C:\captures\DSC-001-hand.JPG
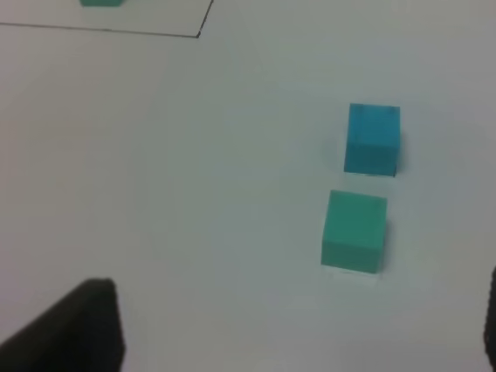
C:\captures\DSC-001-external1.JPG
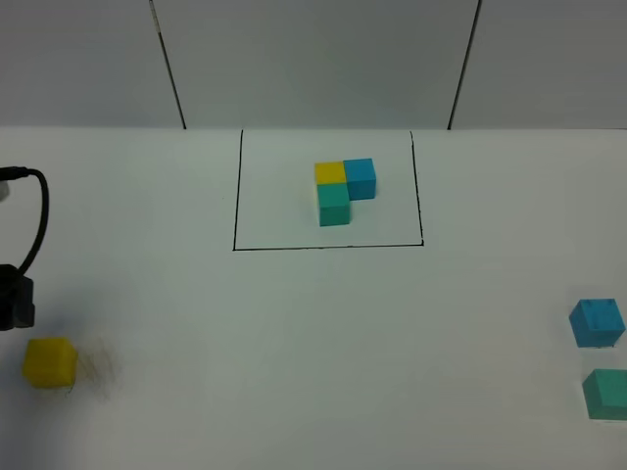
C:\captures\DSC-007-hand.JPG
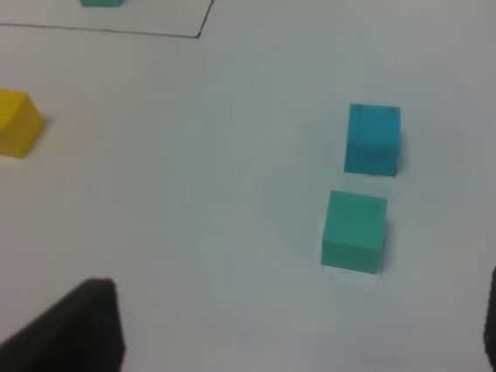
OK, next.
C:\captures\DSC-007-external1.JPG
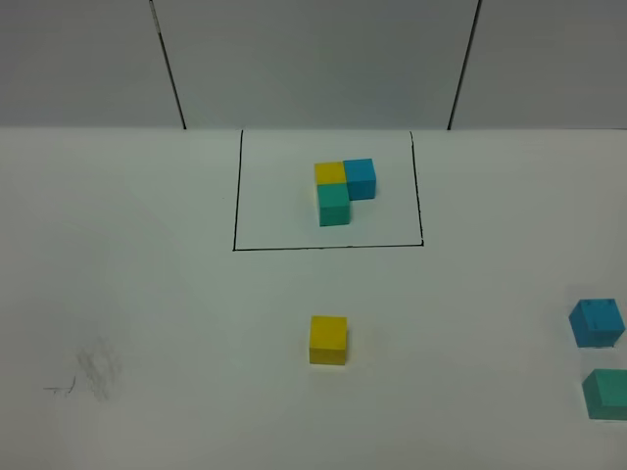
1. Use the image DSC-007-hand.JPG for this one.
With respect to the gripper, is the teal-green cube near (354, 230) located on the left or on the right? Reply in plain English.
To reach the teal-green cube near (354, 230), the hand has to go right.
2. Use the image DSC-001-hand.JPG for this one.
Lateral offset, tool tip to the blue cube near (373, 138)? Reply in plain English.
Lining my fingers up with the blue cube near (373, 138) takes a sideways move of 8 centimetres to the right.
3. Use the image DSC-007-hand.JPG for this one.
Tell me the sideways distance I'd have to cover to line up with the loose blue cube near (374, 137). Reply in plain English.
The lateral shift required before the jaws line up with the loose blue cube near (374, 137) is 8 centimetres to the right.
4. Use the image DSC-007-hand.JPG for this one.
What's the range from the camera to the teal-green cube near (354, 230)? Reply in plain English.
The camera sees the teal-green cube near (354, 230) at a depth of 36 centimetres.
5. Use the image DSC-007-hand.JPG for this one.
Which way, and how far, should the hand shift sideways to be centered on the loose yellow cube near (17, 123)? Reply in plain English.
Measured sideways from the fingers, the position of the loose yellow cube near (17, 123) is 21 centimetres to the left.
